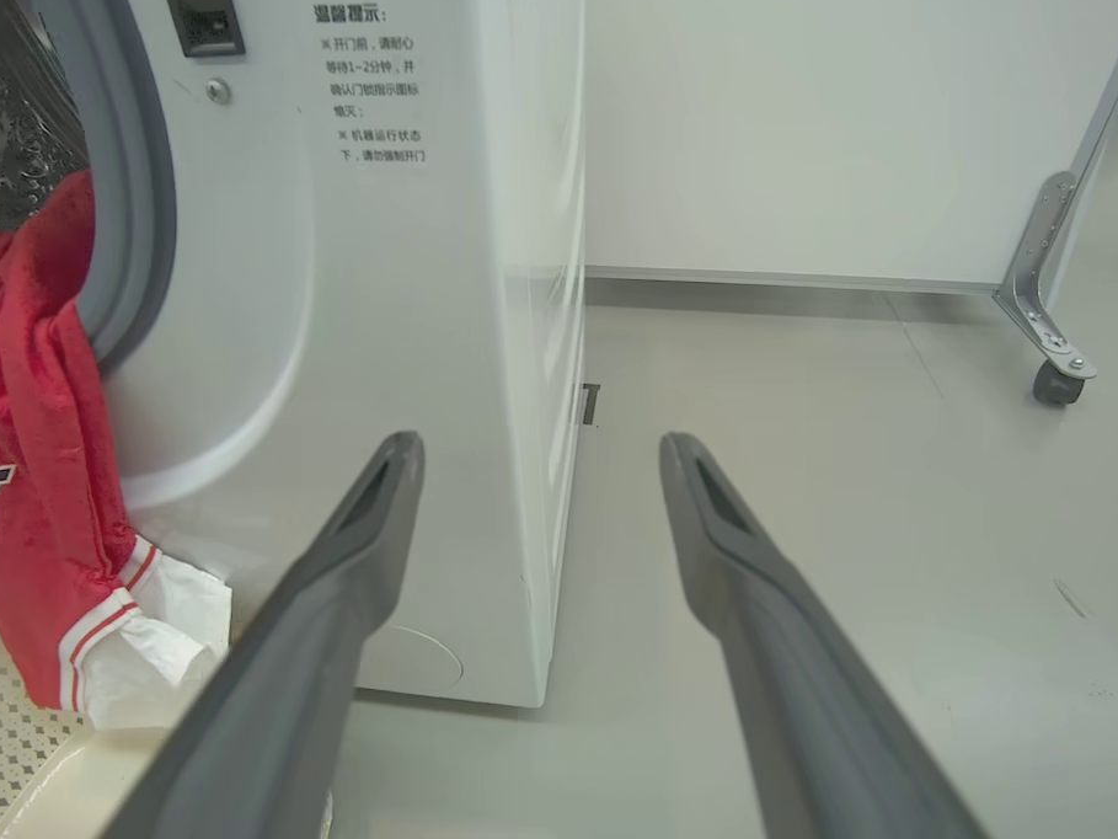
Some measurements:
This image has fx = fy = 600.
If you cut out the caster wheel at (1055, 388) and the printed notice at (373, 68) and pasted them in a row keeping their left-to-right order, which would be leftmost, the printed notice at (373, 68) or the caster wheel at (1055, 388)?
Answer:
the printed notice
Someone told to hand over the right one of the printed notice at (373, 68) and the caster wheel at (1055, 388), as seen in this photo, gives the printed notice at (373, 68). Was that wrong?
Answer:
yes
If a curtain were drawn across the photo starting from the left edge, would the white washing machine at (313, 105) be hidden before the centre is?
Answer:
yes
If this picture were projected onto a translucent screen, which side would the white washing machine at (313, 105) be on for someone watching from behind it: left or right?
Answer:
right
